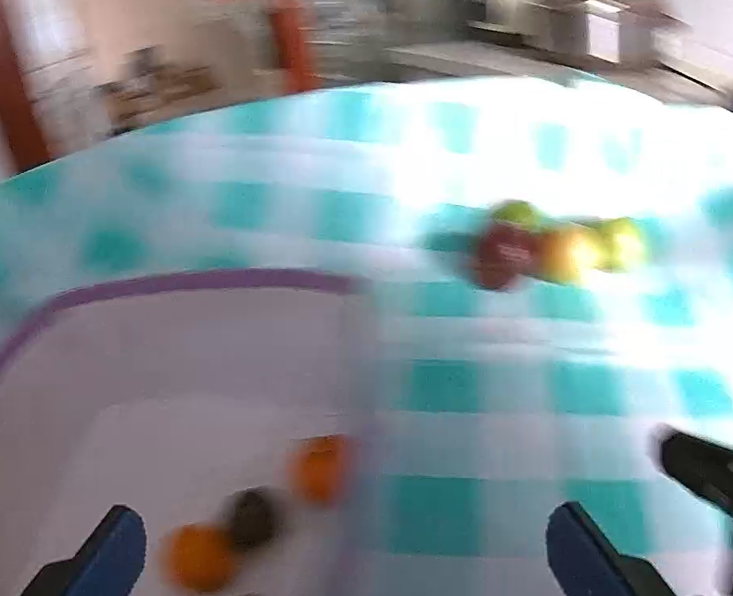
Operator: Find the distance between the box at column 15, row 359 and the table at column 510, row 407. I need it in centimeters.
Robot: Roughly 36.2 cm.
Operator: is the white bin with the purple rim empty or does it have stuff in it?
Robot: It has a few round items in it, with plenty of room left.
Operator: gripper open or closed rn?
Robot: Open, fingers spread apart.
Operator: Does the box at column 15, row 359 lie farther from the camera than the point at column 443, row 352? Answer yes or no.
Robot: No.
Operator: So how far away from us is the point at column 413, row 424 in this picture in centimeters?
Robot: Roughly 33.9 cm.
Operator: how much farther is the table at column 510, row 407 compared to the point at column 206, row 543
I need it in centimeters.
Robot: Roughly 10.6 cm.
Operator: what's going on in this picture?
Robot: A blurry view over a table with a teal-and-white checked cloth, showing a white bin with a purple rim holding orange and dark round items, a cluster of red, yellow and green fruit-like items beyond it, and gripper fingers at the bottom edge.
